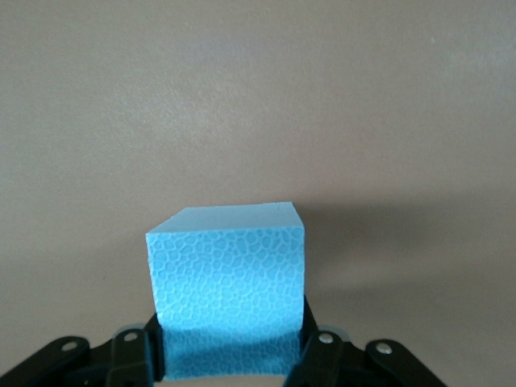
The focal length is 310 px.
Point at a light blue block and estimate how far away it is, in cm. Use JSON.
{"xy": [226, 264], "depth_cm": 11.4}
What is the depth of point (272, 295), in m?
0.116
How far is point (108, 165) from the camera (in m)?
0.174
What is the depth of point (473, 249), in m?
0.173
